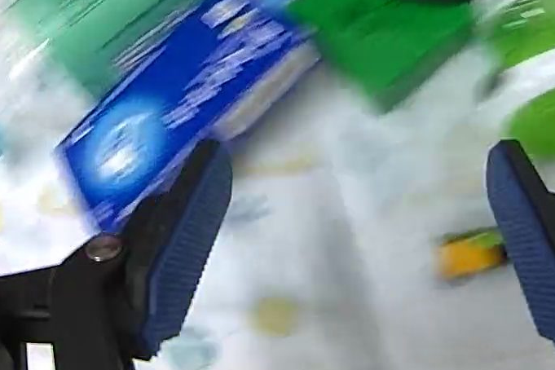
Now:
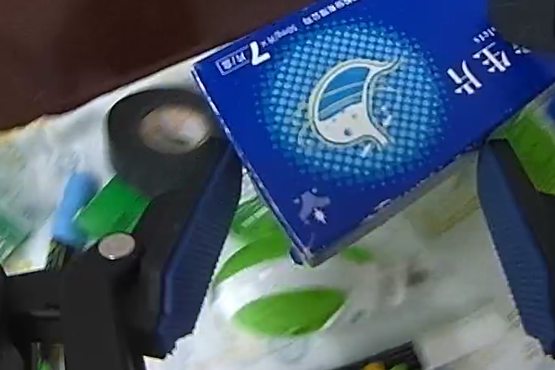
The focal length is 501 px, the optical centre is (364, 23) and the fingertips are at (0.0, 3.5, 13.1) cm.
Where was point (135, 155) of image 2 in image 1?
out of view
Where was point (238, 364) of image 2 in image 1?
[462, 197]
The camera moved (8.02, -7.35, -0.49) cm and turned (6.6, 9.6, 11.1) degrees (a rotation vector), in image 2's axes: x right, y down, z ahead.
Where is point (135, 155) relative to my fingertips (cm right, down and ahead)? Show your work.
Same point in image 1: out of view, so can't triangulate
Depth by eye ≈ 21.0 cm
Right of the camera ≈ -10.7 cm
Down from the camera ≈ 6.1 cm
From the fingertips = (right, down, depth) - fingertips = (-10.7, 6.1, 21.0) - (0.0, 3.5, 13.1) = (-10.7, 2.6, 7.9) cm
If I closed now, would that point be between the fingertips? no
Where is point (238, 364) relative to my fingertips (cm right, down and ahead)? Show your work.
Same point in image 1: (462, 197)
Lens distortion: too large to triangulate
Depth by eye ≈ 18.3 cm
Right of the camera ≈ -5.7 cm
Down from the camera ≈ 15.5 cm
From the fingertips = (right, down, depth) - fingertips = (-5.7, 15.5, 18.3) - (0.0, 3.5, 13.1) = (-5.7, 12.0, 5.2) cm
If I closed now, would that point be between the fingertips? no
